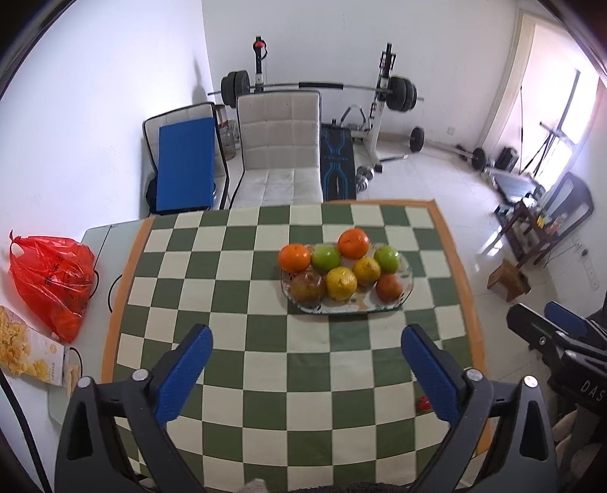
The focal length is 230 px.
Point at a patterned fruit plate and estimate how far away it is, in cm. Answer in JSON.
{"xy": [363, 302], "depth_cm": 44.9}
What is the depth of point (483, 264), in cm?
136.7
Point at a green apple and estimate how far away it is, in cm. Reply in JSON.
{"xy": [386, 255], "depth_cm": 45.5}
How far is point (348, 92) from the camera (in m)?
1.71
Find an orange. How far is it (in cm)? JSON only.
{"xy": [294, 257], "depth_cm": 43.1}
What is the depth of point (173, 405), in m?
0.06
